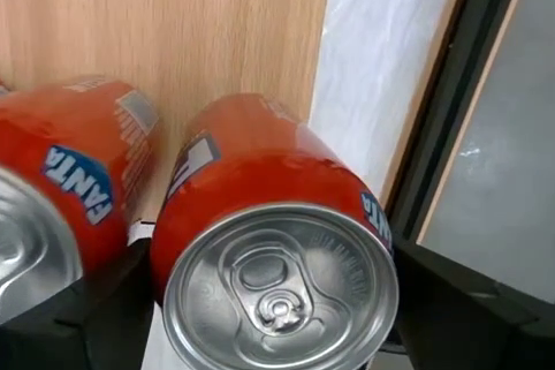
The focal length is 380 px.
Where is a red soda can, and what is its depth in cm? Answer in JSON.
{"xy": [272, 265], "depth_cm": 8.7}
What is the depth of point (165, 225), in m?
0.09
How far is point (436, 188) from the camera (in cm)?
24.7
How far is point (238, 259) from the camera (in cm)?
8.6
